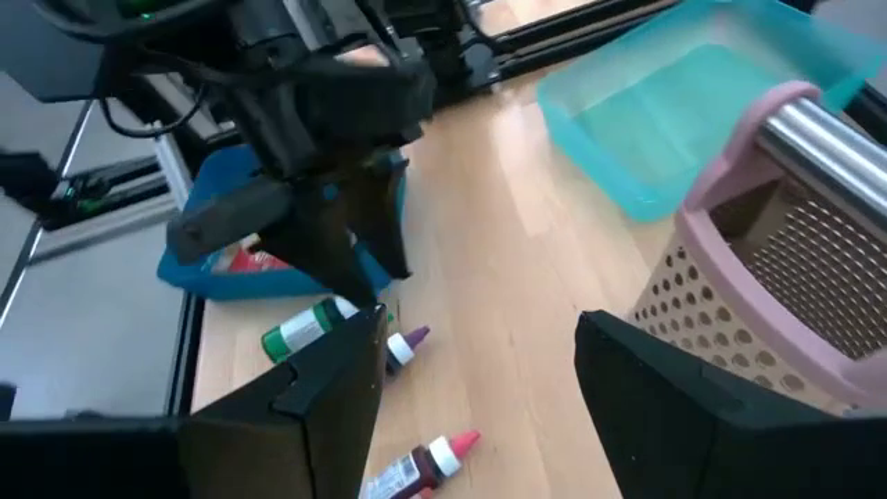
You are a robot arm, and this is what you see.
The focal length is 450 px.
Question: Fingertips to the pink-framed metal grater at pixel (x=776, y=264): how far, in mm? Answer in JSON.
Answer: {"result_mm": 286}

